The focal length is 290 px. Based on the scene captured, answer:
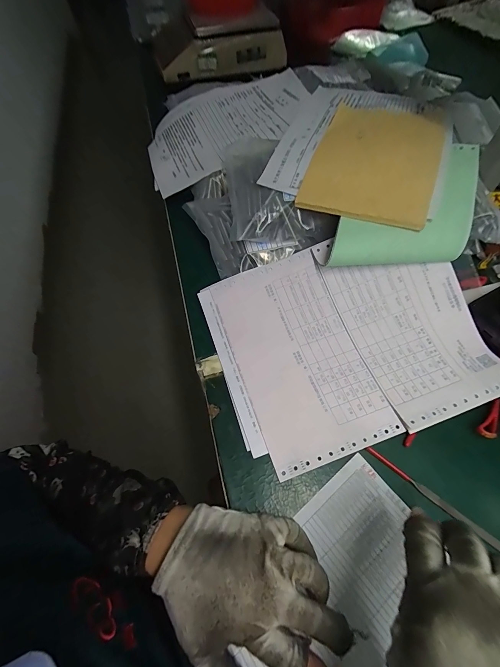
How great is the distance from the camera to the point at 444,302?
348 mm

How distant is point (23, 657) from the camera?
0.142 m

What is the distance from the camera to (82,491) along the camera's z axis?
0.271 m

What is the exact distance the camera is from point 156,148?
0.557m

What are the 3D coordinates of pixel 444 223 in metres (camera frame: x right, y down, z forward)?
(0.215, -0.121, 0.323)

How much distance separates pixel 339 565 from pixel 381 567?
0.035m

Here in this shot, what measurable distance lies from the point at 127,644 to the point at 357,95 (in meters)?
0.723

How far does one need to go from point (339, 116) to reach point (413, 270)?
0.256m

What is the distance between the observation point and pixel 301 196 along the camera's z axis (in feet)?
1.143

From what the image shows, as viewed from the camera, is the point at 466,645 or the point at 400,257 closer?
the point at 466,645

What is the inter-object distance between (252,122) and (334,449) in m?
0.549

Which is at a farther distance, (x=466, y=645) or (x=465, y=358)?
(x=465, y=358)

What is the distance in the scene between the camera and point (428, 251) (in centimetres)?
33.5

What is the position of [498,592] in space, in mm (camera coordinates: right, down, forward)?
(127, 132, 149)

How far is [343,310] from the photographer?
0.360 meters

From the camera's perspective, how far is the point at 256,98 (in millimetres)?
551

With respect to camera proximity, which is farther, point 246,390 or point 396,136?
point 396,136

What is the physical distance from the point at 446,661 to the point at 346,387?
20.8 cm

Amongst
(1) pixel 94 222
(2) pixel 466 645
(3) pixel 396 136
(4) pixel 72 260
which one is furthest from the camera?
(4) pixel 72 260

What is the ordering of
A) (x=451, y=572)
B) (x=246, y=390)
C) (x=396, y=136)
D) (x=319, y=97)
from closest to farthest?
1. (x=451, y=572)
2. (x=246, y=390)
3. (x=396, y=136)
4. (x=319, y=97)

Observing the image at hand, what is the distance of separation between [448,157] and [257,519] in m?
0.440

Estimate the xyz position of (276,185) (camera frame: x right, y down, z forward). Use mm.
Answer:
(33, -186, 366)

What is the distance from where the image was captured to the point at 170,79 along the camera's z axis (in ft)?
2.455
